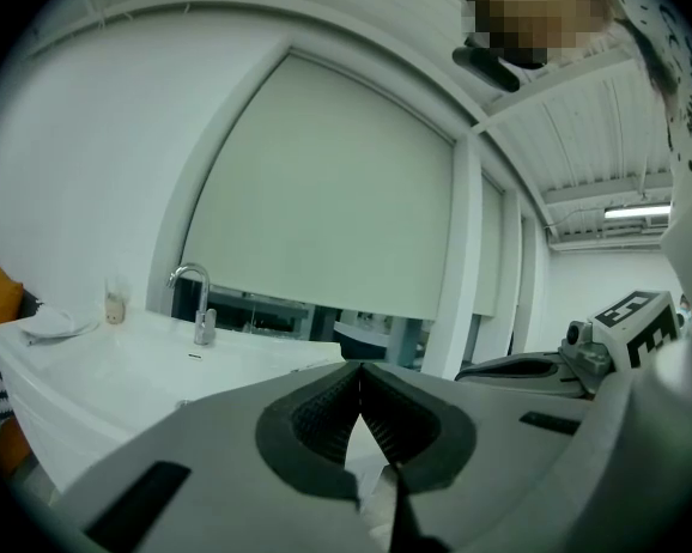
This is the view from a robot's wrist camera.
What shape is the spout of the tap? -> It is curved, like an upside-down U.
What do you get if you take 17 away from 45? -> 28
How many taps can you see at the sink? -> There is one tap.
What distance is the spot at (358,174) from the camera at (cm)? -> 91.7 centimetres
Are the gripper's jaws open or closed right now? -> Nearly closed, tips touching
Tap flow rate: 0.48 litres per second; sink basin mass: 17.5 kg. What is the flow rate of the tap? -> 0.48 litres per second
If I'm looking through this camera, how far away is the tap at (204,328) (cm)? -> 46.4 centimetres
